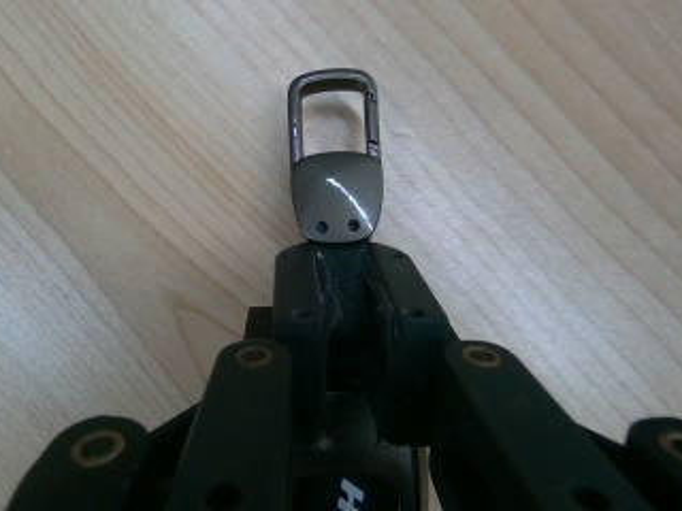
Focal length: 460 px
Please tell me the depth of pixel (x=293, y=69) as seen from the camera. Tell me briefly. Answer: Pixel (x=293, y=69) has a depth from the camera of 5 in.
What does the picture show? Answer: A black robot gripper with a dark metal carabiner-style clip at its fingertips, above a pale wood-grain surface.
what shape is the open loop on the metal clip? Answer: It's roughly rectangular with rounded corners.
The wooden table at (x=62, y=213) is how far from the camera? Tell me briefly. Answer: Relative to the camera, the wooden table at (x=62, y=213) sits at a depth of 4 in.
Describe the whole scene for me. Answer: A black gripper reaches in from the bottom of the frame over a light wood-grain surface. A shiny dark grey metal clip, like a carabiner or keychain clasp, is at the tips of its jaws. Nothing else is on the visible part of the surface.
